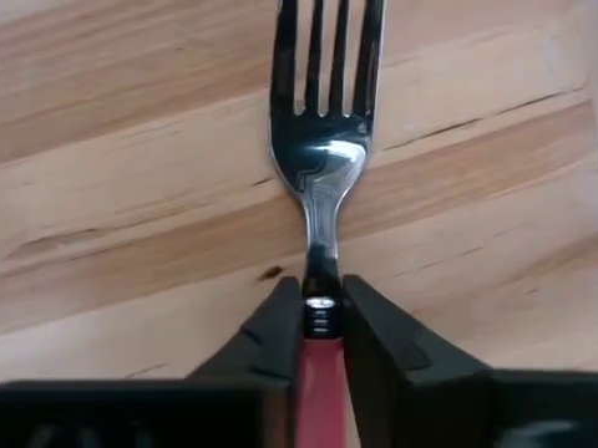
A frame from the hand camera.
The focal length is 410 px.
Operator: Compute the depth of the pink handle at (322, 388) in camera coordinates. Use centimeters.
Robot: 9.8 cm.
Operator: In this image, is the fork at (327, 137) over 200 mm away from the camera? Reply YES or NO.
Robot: NO.
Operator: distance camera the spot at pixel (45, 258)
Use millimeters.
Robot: 96 mm.
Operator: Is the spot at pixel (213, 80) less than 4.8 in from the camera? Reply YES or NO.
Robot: YES.
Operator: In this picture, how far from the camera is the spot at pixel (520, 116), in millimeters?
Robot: 101 mm.
